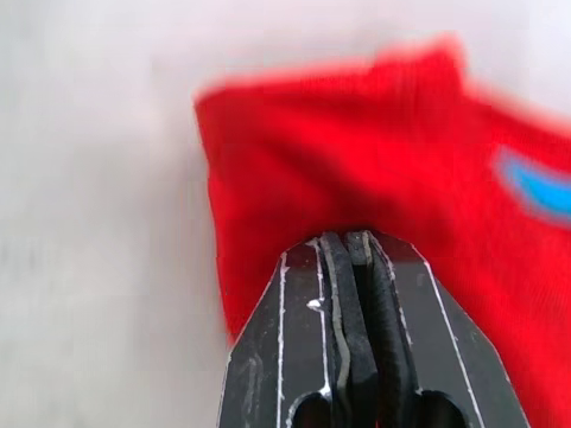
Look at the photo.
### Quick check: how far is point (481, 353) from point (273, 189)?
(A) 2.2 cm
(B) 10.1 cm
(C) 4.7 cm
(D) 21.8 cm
C

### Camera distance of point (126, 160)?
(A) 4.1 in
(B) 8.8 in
A

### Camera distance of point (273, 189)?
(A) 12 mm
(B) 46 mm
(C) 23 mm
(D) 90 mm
D

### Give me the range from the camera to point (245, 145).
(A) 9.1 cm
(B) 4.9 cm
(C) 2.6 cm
A

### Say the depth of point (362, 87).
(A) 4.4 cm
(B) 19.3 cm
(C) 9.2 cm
C

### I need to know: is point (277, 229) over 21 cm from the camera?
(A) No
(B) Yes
A

